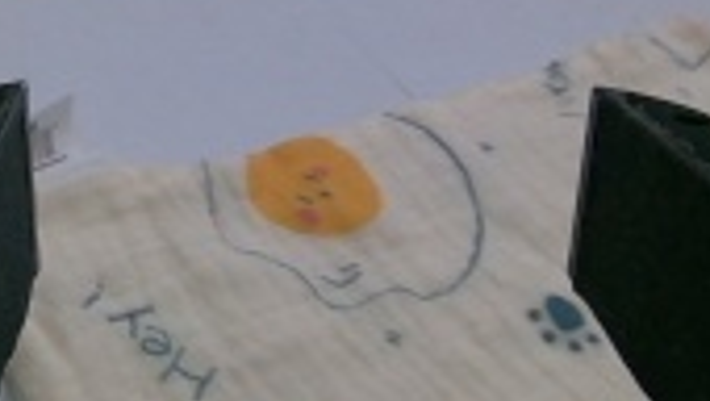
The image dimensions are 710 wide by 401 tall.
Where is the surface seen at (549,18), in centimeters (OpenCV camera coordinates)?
(6.9, -6.6, 33.7)

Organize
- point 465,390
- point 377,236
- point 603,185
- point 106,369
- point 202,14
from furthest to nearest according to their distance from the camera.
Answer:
point 202,14, point 377,236, point 465,390, point 106,369, point 603,185

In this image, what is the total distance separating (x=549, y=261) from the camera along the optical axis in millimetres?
253

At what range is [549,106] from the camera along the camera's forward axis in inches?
11.82

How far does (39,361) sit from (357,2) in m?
0.17

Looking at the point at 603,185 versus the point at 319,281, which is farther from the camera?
the point at 319,281

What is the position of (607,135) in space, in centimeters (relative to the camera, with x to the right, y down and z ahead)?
(2.8, -0.7, 10.6)

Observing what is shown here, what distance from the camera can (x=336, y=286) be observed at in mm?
226

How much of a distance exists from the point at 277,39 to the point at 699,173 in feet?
0.68

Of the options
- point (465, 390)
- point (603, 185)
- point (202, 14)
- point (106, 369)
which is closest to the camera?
point (603, 185)

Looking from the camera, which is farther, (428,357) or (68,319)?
(428,357)

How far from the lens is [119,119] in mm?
241

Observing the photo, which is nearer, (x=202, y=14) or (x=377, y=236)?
(x=377, y=236)

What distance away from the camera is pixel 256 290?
218mm

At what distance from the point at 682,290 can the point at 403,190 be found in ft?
0.54

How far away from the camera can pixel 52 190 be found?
0.717 feet

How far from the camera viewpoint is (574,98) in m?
0.31

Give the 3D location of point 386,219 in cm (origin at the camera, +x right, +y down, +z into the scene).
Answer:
(0.7, 0.5, 24.5)

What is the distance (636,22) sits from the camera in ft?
1.15

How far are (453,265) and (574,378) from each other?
0.04 meters

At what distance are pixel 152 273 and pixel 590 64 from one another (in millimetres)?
181

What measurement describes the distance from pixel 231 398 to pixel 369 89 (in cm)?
11.6

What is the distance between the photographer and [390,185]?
0.26 m
